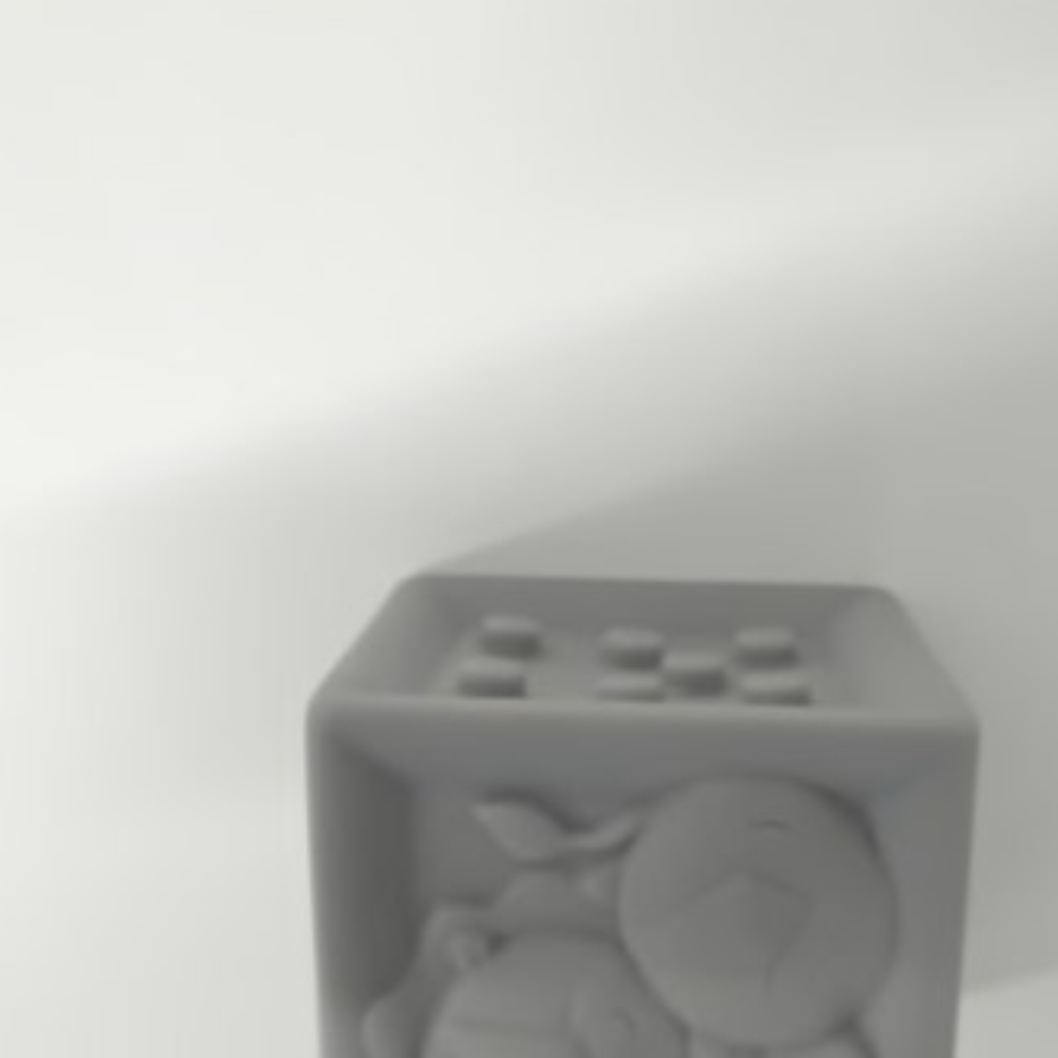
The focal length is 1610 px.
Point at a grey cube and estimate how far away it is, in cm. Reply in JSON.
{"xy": [640, 829], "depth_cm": 13.2}
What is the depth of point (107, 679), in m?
0.180
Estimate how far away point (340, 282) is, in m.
0.167
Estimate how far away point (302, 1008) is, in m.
0.191
